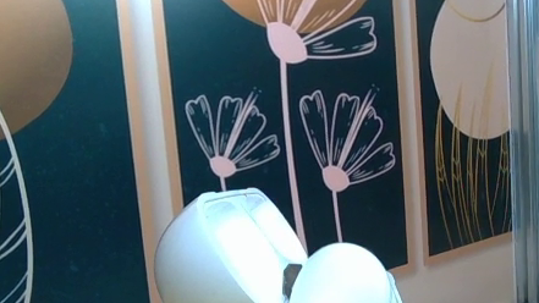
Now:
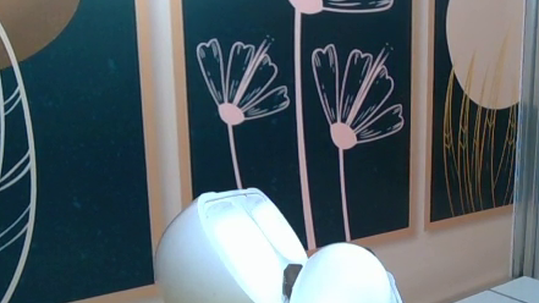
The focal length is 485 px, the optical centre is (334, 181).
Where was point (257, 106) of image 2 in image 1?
[248, 157]
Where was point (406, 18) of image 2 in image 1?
[390, 59]
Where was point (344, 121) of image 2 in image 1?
[335, 164]
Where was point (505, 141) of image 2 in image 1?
[498, 169]
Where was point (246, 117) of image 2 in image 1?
[237, 169]
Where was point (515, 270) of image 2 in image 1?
[519, 298]
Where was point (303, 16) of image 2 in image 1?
[289, 66]
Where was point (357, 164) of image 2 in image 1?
[351, 205]
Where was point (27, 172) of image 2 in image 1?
[23, 240]
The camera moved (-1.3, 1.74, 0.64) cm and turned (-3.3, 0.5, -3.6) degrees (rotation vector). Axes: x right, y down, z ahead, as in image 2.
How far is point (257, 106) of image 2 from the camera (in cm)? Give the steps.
In image 1: (248, 157)
Lens distortion: small
Corrected for the turn = (248, 157) rotated by (3.3, -0.5, 3.6) degrees = (246, 123)
Disparity in y = 123 − 106 = 17 px
Pixels from centre = 123 − 181 = -58 px
Depth = (focal length × move down − pixels from centre × move ahead) ÷ disparity = (485 × 1.74 − (-58) × 0.64) ÷ 17 = (843.9 − (-37.12)) ÷ 17 = 881.02 ÷ 17 = 51.8 cm
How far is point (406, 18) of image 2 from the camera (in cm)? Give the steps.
In image 1: (390, 59)
Lens distortion: small
Corrected for the turn = (390, 59) rotated by (3.3, -0.5, 3.6) degrees = (395, 33)
Disparity in y = 33 − 18 = 15 px
Pixels from centre = 33 − 181 = -148 px
Depth = (focal length × move down − pixels from centre × move ahead) ÷ disparity = (485 × 1.74 − (-148) × 0.64) ÷ 15 = (843.9 − (-94.72)) ÷ 15 = 938.62 ÷ 15 = 62.6 cm
